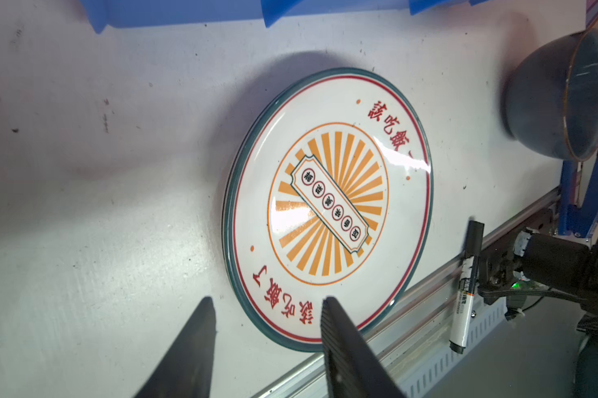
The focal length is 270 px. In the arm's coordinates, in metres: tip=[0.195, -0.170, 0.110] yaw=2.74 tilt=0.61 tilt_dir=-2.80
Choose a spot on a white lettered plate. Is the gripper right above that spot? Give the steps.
White lettered plate: at (327, 205)
Where the gripper would land: (195, 231)
Offset right in the picture: about 0.104 m
Offset up in the picture: about 0.008 m
Picture right, in the arm's axes = (cos(yaw), sin(yaw)) = (cos(2.74), sin(2.74)) = (-0.920, 0.391)
Picture up, in the arm's axes = (-sin(yaw), cos(yaw)) = (-0.391, -0.920)
Move = offset right * picture right + offset up * picture up = 0.104 * (-0.920, 0.391) + 0.008 * (-0.391, -0.920) = (-0.099, 0.033) m
Goal = tip + move = (0.195, -0.170) + (-0.099, 0.033) = (0.096, -0.137) m
Distance to move = sqrt((-0.099)^2 + 0.033^2) = 0.104 m
Lined up (within 0.02 m)? 0.104 >= 0.02, so no
